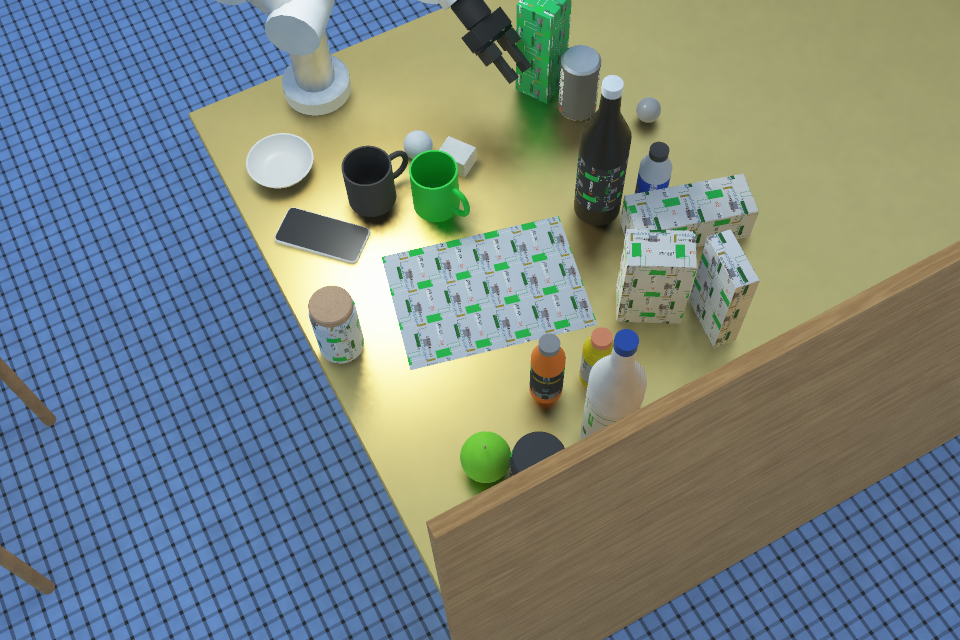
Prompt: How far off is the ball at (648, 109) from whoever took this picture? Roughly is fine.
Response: About 1.8 m

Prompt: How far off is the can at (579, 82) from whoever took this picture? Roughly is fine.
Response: About 1.8 m

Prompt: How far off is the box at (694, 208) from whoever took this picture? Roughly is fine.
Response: About 1.7 m

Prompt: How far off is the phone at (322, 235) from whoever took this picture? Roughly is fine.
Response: About 1.7 m

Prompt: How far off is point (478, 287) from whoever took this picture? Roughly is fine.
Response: About 1.7 m

